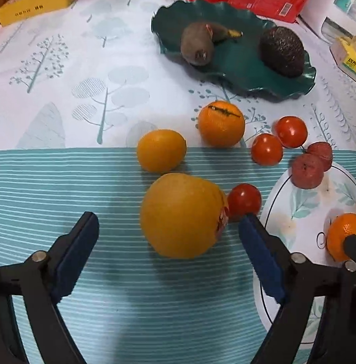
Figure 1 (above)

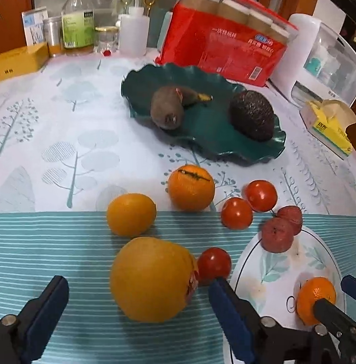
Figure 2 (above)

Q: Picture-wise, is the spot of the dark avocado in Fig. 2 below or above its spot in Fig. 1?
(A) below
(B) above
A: A
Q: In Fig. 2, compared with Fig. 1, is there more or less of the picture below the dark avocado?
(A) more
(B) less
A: B
